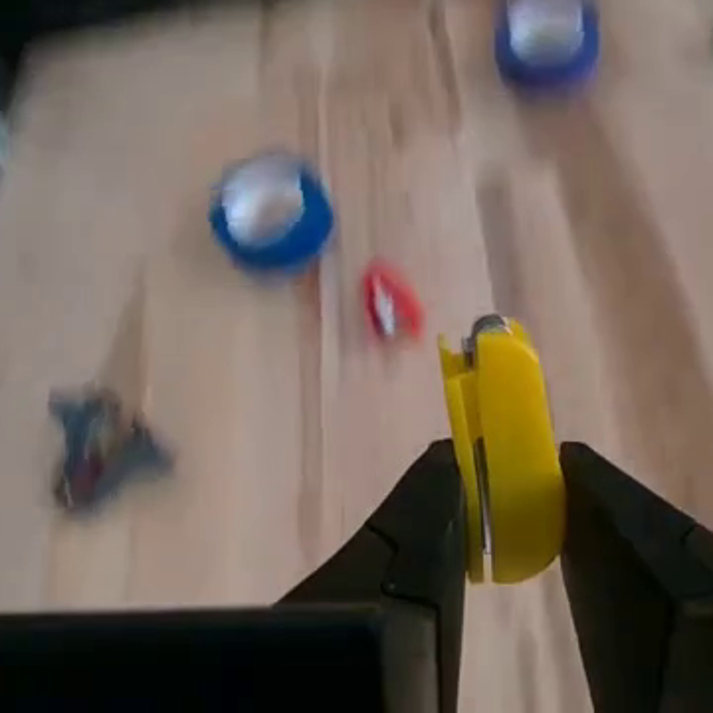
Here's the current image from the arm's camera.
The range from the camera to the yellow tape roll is 9.4 centimetres.
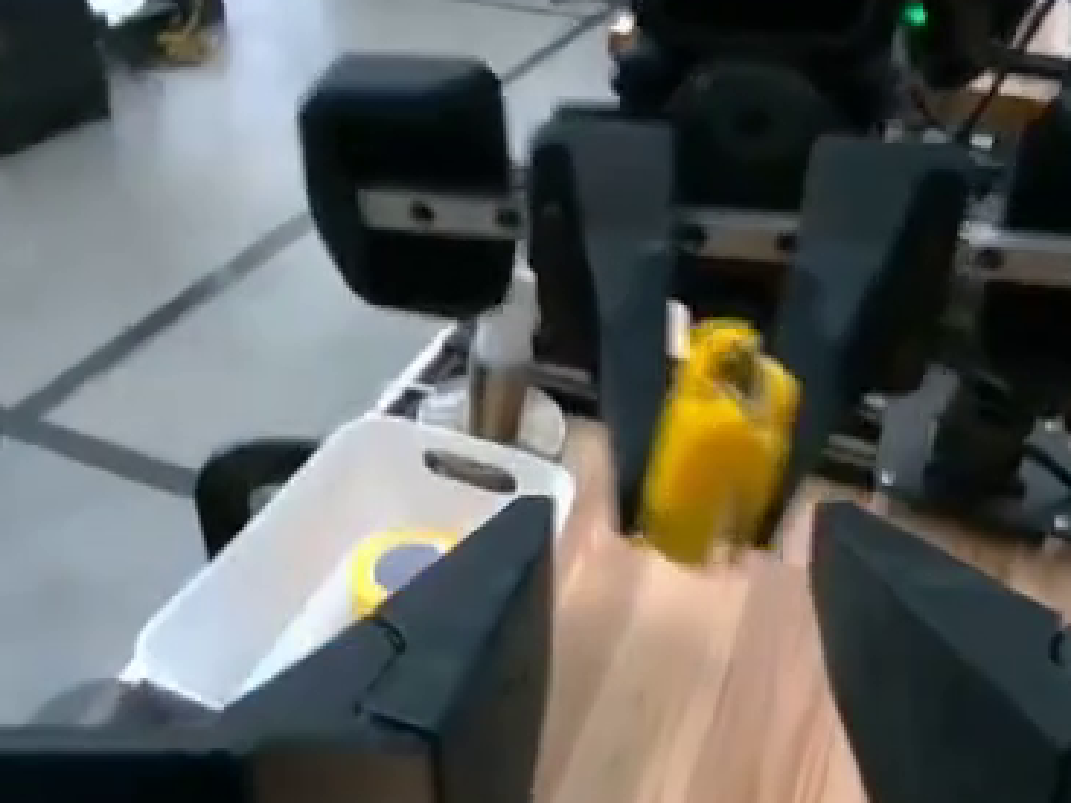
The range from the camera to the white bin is 49.2 centimetres.
